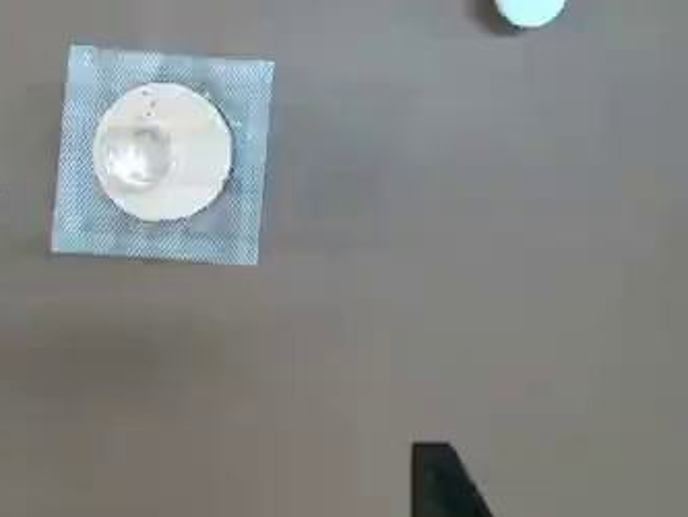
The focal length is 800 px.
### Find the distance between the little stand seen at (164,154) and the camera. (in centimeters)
Approximately 46 centimeters

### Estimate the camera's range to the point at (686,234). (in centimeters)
Approximately 64 centimeters

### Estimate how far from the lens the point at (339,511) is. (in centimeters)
Approximately 64 centimeters

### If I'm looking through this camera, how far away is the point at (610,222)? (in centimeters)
Approximately 63 centimeters

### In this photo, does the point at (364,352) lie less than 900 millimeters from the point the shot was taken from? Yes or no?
Yes

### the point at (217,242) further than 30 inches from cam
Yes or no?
No

